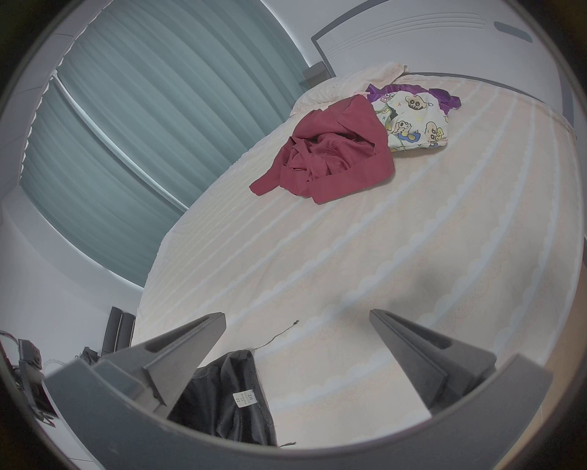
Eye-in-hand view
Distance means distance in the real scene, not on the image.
Please determine how far apart point (385,153) and point (235,135) are. A rough figure will do.

About 142 cm

From the camera's point of view, how much farther is point (385,153) than point (378,278)? A rough figure will do.

About 4 cm

Find the real distance, not the image one, between point (244,332) and point (201,167). A rough figure will do.

About 151 cm

Is it more than 40 cm from the camera to point (367,268)?

No

If you stretched a string from point (319,229) straight to point (367,268), how long would it be? A rough figure will do.

About 11 cm

Looking at this photo, what's the depth of point (235,135)? A rough figure will do.

About 121 cm

Looking at this photo, is point (201,167) or point (244,332) farther from where the picture was taken?

Point (201,167)

Less than 10 cm from the camera: is that where point (319,229) is?

No

